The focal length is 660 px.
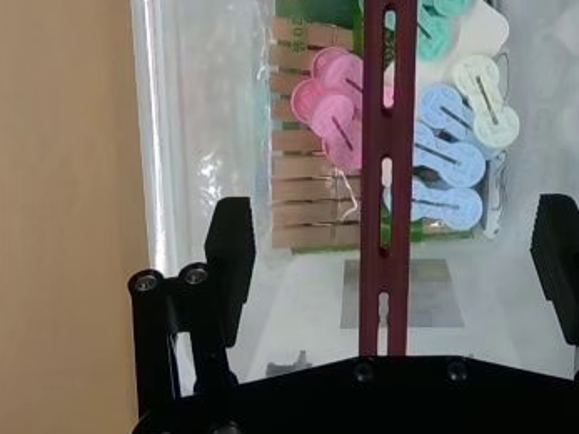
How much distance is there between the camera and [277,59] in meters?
0.338

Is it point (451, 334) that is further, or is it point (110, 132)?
point (110, 132)

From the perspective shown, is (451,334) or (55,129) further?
(55,129)

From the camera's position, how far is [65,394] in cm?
53.1

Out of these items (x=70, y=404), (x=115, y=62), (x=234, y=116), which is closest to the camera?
(x=234, y=116)

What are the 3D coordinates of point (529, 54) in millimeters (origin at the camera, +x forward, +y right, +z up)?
(345, 133, 90)

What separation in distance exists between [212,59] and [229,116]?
33 millimetres

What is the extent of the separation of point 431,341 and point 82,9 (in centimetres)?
30.8

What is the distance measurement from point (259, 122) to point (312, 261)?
0.272 feet

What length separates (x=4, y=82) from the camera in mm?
454

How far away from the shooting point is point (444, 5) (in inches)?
12.26

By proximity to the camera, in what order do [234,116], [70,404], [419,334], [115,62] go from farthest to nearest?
[70,404]
[115,62]
[234,116]
[419,334]

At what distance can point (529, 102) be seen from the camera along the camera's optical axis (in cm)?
35.3

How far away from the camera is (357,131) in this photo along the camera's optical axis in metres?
0.327

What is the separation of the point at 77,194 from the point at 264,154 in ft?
0.570

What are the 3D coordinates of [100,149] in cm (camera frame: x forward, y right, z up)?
(46.1, -12.9, 4.7)

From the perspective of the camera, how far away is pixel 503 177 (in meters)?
0.361

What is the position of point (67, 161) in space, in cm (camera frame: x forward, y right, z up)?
(46.7, -15.3, 4.0)

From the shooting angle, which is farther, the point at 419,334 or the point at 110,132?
the point at 110,132

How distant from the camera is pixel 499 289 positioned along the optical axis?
35.4 cm

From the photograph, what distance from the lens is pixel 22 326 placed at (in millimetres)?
515

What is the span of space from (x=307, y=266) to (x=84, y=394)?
25.3 cm

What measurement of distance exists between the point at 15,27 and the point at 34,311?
0.677ft
